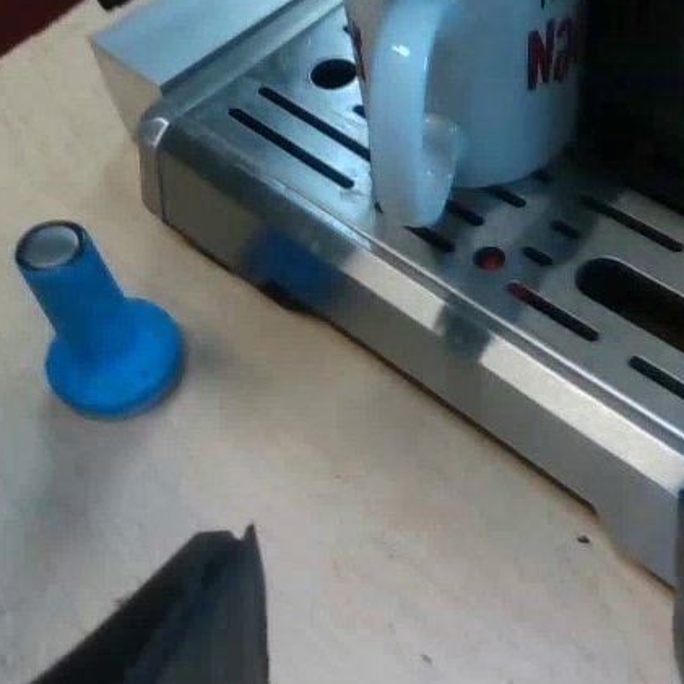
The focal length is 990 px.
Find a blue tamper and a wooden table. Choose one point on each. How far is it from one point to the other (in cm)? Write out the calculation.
Blue tamper: pixel (98, 335), depth ≈ 35.4 cm
Wooden table: pixel (403, 522), depth ≈ 34.1 cm
Difference across the image ≈ 12.7 cm
Depth difference = 35.4 - 34.1 = 1.3 cm
Total distance = sqrt(difference across the image^2 + depth difference^2) = sqrt(12.7^2 + 1.3^2) = 12.8 cm
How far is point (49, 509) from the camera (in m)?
0.35
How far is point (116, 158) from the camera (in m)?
0.46
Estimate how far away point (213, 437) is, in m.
0.37
